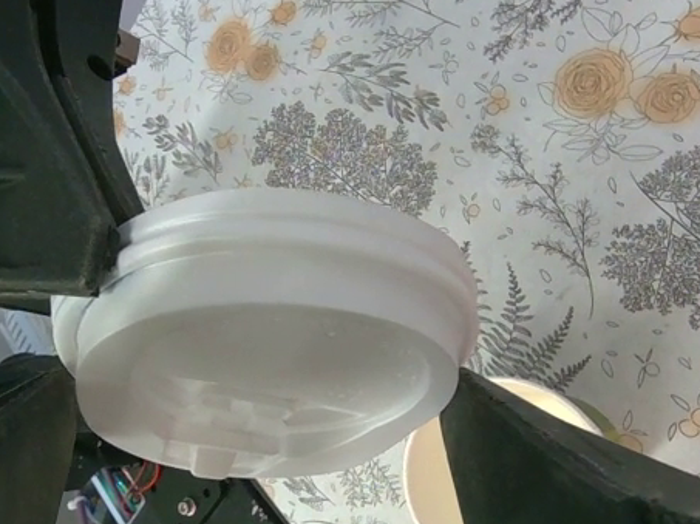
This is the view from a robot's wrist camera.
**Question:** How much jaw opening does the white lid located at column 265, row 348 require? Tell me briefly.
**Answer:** Somewhere near 8.0cm.

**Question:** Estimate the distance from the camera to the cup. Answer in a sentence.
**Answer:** It's about 30.1cm away.

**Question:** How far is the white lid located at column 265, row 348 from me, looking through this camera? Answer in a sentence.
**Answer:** The depth is 12.1cm.

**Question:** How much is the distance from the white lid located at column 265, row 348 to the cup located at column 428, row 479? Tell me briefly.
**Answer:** ~20.8cm

